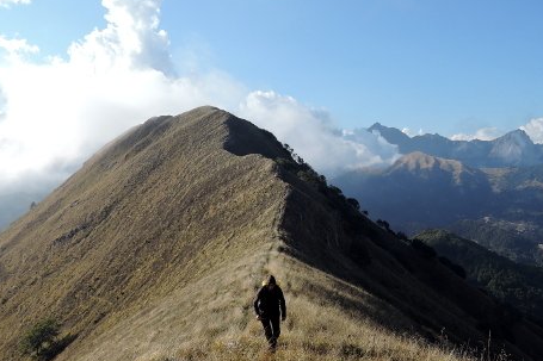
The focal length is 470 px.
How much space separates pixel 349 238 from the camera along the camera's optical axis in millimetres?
57026

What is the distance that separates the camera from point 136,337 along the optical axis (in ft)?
96.7

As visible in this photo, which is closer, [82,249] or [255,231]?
[255,231]

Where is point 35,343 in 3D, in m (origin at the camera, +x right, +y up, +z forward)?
(-25.26, -17.53, 48.81)

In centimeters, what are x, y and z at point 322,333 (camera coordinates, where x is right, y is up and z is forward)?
(172, -516, 1594)

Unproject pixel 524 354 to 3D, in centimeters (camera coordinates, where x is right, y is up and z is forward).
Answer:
(3155, -2187, 6066)

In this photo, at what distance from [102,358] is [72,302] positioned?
2972 cm

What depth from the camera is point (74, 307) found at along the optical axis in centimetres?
5489

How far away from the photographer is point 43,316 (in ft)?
186

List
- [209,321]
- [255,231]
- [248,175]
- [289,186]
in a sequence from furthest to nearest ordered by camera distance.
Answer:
1. [248,175]
2. [289,186]
3. [255,231]
4. [209,321]

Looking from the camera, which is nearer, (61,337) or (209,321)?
(209,321)

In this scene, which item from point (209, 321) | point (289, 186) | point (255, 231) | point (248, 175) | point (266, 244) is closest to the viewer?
point (209, 321)

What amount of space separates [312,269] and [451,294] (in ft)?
182

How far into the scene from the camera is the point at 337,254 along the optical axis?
4494 centimetres

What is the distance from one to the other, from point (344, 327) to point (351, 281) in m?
19.8

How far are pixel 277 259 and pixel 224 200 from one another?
97.3 ft

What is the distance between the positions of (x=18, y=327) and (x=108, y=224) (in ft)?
68.7

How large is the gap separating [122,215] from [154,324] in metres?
48.6

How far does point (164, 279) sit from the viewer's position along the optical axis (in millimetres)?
48916

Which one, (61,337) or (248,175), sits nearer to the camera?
(61,337)

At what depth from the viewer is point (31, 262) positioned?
7697 cm

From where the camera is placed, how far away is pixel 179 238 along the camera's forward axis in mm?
57081

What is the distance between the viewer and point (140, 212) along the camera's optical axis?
72.6 metres
